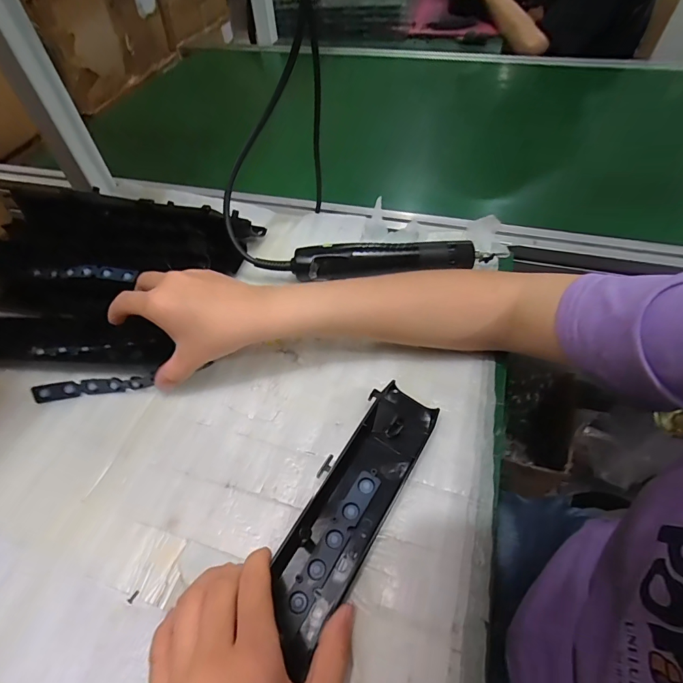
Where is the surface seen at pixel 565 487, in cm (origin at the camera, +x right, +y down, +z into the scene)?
(57.5, 37.4, 102.7)

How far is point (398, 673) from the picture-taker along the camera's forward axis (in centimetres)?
23.9

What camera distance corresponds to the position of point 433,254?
1.418 feet

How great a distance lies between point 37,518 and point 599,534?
0.494m

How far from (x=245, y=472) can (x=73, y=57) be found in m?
1.342

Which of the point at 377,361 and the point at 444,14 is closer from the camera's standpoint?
the point at 377,361

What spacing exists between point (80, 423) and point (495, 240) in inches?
18.99

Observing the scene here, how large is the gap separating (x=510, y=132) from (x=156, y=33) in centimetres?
120.4

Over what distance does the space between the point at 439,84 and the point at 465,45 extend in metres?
0.086

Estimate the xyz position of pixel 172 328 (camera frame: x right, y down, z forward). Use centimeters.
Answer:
(-13.6, -1.0, 32.0)

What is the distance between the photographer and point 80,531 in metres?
0.297

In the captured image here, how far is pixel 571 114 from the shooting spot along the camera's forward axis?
0.993 m

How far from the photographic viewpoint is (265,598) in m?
0.214

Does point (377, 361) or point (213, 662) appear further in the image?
point (377, 361)

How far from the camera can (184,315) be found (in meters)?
0.312

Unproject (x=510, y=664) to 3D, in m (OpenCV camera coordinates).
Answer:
(0.158, 0.303, 0.375)

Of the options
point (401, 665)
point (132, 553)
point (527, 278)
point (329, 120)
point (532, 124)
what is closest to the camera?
point (401, 665)

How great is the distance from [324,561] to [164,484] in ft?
0.465

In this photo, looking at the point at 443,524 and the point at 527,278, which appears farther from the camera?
the point at 527,278

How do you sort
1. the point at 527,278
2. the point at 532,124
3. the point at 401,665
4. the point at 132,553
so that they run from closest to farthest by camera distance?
the point at 401,665
the point at 132,553
the point at 527,278
the point at 532,124

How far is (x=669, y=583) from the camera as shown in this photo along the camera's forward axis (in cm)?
22.1

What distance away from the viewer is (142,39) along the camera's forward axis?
126.5 centimetres

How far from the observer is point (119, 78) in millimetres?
1268
